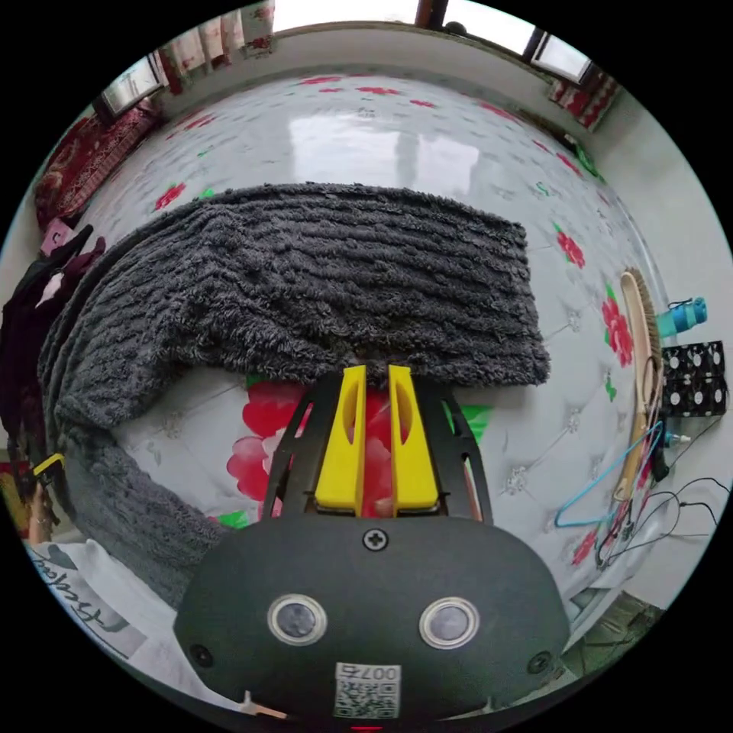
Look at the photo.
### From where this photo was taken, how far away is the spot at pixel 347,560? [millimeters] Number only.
39

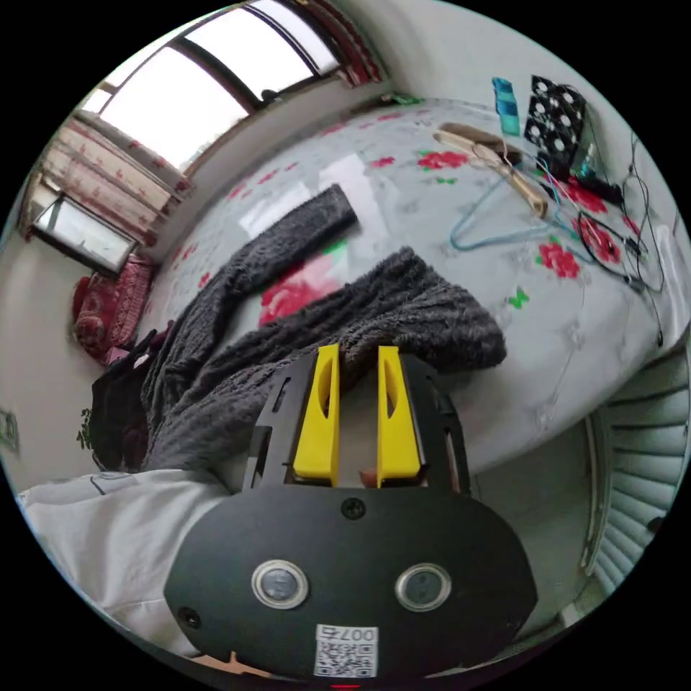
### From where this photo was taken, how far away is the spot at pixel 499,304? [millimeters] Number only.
257

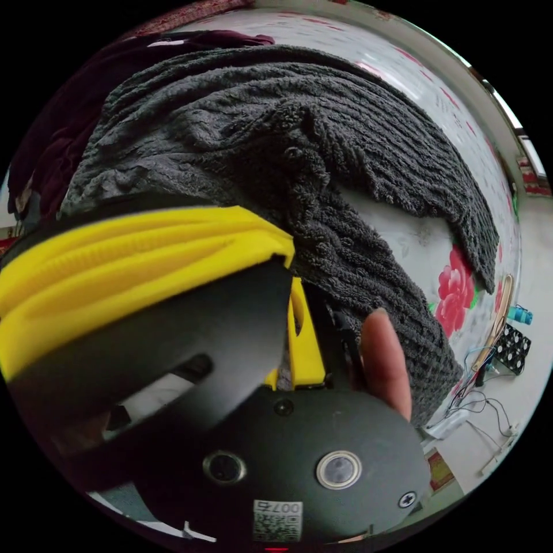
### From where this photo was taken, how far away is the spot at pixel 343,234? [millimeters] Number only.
165

